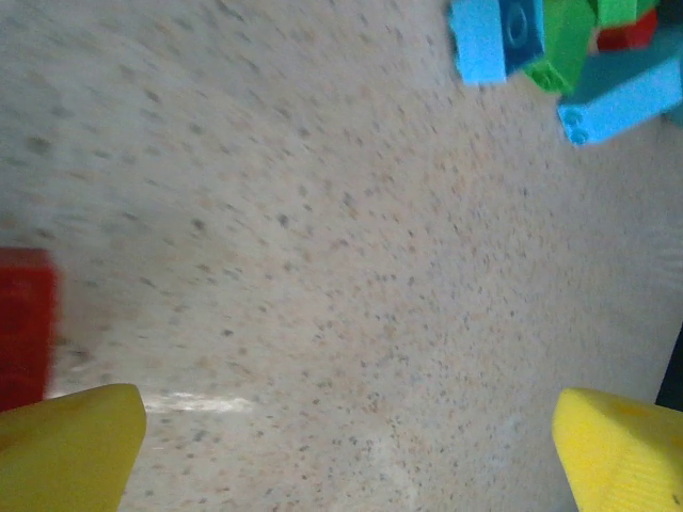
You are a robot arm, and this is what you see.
<question>What's the camera depth reading for the spot at 282,463? Round it. Say it as you would aloud.</question>
<answer>sixteen centimetres</answer>
<question>Looking at this photo, what's the depth of the spot at 107,264? Round it. Say it as you would aloud.</question>
<answer>ten centimetres</answer>
<question>Next, the distance between the spot at 48,373 and the spot at 577,383. Round it. Say it as you would aloud.</question>
<answer>forty centimetres</answer>
<question>Could you estimate how far the spot at 548,209 is from the camera? Round it. Say it as you would aloud.</question>
<answer>twenty-five centimetres</answer>
<question>Let me check the distance from the spot at 376,393 to the spot at 107,264. Round it. Say it as you would aloud.</question>
<answer>thirteen centimetres</answer>
<question>Estimate depth: the spot at 376,393. Round it. Say it as you would aloud.</question>
<answer>nineteen centimetres</answer>
<question>Depth comparison between the spot at 577,383 and the spot at 326,188: which is farther?</question>
<answer>the spot at 577,383</answer>
